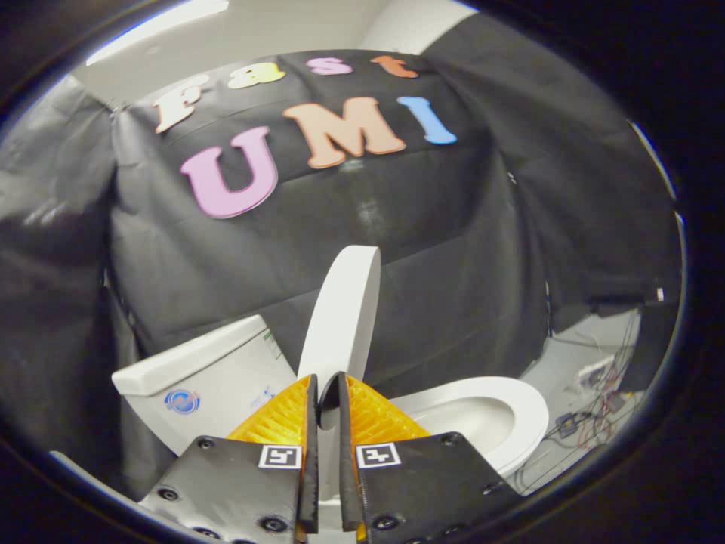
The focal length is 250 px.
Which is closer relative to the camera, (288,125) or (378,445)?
(378,445)

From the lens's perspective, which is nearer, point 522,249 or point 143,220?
point 143,220

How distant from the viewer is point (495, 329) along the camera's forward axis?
2.706 ft

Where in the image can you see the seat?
(507,423)

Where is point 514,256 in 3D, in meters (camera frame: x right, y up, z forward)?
(0.606, 0.076, 0.846)

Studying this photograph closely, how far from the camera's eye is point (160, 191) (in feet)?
1.898

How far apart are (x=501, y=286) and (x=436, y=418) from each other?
635mm

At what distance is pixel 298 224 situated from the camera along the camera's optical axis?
0.687 metres

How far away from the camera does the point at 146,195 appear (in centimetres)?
56.2

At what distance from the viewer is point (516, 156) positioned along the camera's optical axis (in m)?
0.848

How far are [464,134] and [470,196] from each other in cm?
34.0

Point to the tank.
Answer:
(205, 381)

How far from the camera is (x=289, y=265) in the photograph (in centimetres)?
68.4

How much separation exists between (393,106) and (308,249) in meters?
0.717

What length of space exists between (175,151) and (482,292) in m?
1.239

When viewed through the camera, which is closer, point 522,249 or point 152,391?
point 152,391

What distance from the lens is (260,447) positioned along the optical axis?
5.7cm

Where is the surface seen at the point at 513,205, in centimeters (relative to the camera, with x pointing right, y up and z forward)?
(64.7, 32.4, 86.6)

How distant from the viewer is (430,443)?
2.46 inches
